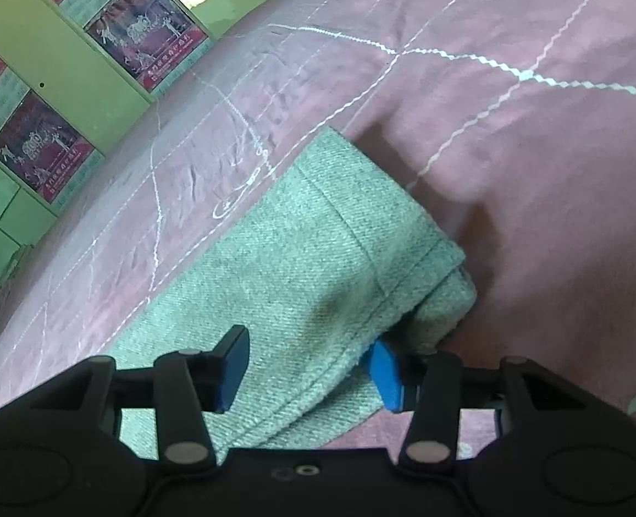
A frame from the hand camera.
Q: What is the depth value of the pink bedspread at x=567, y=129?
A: 168 millimeters.
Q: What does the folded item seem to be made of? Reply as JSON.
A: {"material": "fabric"}
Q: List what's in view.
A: Gripper, folded cloth, pink bedspread, green panels, printed pictures
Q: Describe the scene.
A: A black gripper with blue inner pads is at a folded, pale green cloth. The cloth lies on a pinkish fabric surface with white stitched lines. In the upper left, there are pale green panels with colourful printed pictures on them.
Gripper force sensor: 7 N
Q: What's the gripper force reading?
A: The gripper force sensor reads 7 N.
